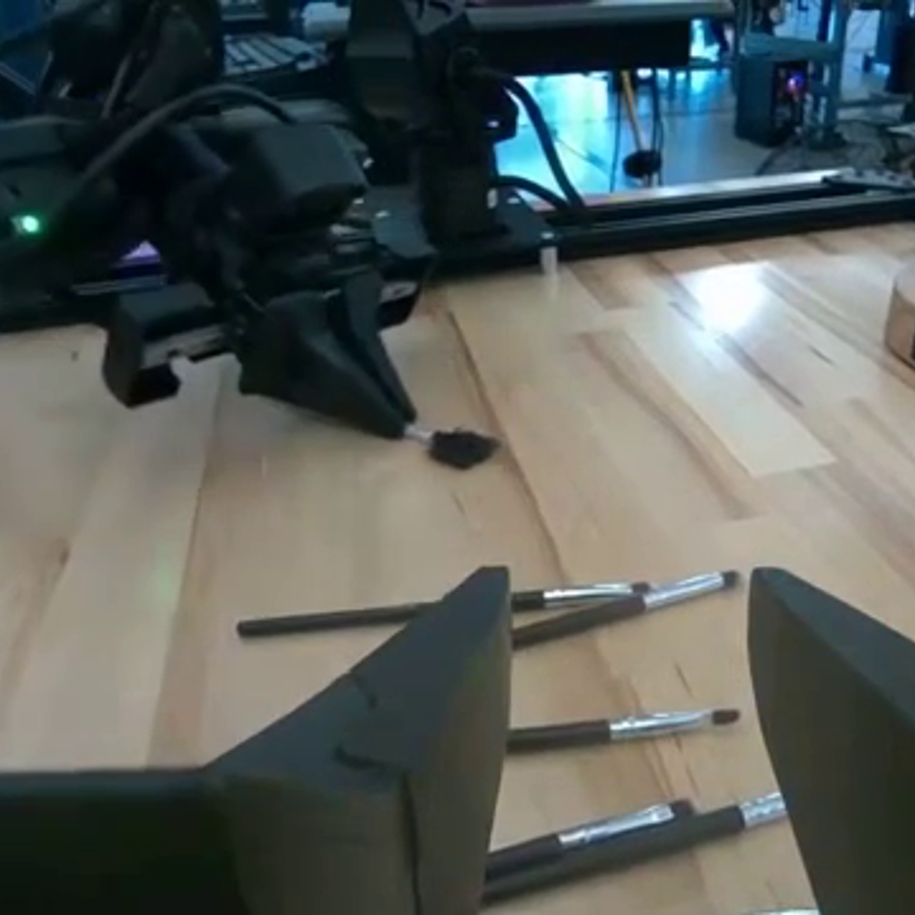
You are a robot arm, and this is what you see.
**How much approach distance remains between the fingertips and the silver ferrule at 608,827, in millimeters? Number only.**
71

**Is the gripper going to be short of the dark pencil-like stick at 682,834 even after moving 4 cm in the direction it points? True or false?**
True.

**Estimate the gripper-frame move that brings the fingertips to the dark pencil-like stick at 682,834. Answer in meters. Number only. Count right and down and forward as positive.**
(0.021, 0.107, 0.068)

